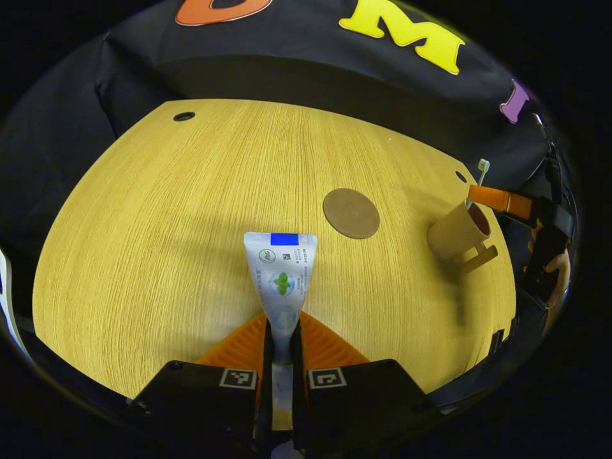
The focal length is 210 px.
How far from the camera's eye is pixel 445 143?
1.791 feet

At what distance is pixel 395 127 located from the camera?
1.735ft

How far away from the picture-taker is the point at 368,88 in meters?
0.407

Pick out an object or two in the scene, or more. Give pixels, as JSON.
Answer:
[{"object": "flattened white plastic toothpaste tube", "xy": [280, 274]}, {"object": "wood-grain desktop", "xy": [166, 242]}, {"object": "toothbrush", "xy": [482, 167]}, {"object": "smooth cylindrical cup", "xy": [456, 231]}]

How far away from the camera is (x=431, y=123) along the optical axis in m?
0.480

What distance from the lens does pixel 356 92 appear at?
428mm

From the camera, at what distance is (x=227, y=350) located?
0.244ft

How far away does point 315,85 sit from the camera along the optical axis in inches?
16.35

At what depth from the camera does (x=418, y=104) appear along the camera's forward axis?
0.422 metres
